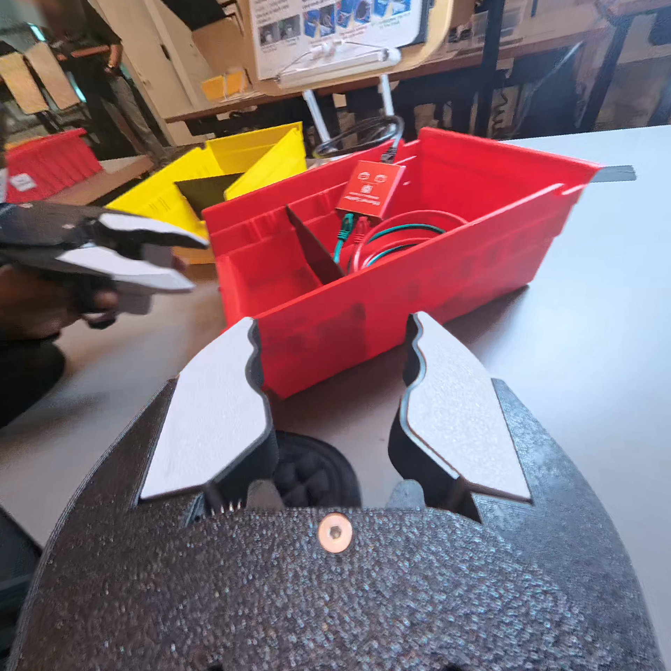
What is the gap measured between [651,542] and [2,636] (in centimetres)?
35.8

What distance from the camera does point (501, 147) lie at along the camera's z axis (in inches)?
9.92

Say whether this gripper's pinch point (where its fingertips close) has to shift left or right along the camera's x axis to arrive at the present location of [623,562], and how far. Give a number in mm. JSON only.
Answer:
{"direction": "right", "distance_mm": 51}

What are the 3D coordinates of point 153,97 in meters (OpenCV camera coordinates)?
(-2.948, -3.867, 4.571)

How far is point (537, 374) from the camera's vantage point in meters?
0.21

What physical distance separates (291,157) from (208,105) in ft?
6.74

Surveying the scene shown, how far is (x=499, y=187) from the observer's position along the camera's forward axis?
0.27 m

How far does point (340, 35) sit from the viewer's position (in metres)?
0.42

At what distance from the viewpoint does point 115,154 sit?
2.96 m

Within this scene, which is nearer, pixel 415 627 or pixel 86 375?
pixel 415 627

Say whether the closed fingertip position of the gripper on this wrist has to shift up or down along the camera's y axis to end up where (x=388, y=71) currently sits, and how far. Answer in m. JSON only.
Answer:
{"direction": "up", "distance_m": 0.385}

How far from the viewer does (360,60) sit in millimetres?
412

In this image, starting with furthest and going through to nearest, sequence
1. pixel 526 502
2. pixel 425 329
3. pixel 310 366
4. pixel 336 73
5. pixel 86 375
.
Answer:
pixel 336 73, pixel 86 375, pixel 310 366, pixel 425 329, pixel 526 502

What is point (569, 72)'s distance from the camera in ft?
4.70

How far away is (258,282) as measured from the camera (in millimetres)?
368

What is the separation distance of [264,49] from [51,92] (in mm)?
2804

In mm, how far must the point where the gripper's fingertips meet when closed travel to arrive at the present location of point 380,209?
200

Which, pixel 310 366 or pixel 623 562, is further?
pixel 310 366

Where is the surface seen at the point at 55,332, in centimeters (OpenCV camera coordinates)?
(-28.4, -0.3, 28.6)

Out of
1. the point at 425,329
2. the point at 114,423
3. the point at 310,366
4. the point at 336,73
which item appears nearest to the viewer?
the point at 425,329

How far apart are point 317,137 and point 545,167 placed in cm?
232.9

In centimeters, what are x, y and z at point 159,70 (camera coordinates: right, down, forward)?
(-266.4, -400.7, 426.2)

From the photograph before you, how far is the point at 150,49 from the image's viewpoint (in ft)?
13.41

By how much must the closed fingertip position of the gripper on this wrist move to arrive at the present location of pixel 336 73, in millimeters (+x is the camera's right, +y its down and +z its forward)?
(2, -404, 299)

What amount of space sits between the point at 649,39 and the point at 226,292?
187.4 cm

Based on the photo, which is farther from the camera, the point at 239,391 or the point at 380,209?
the point at 380,209

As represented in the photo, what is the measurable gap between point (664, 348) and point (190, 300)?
477 mm
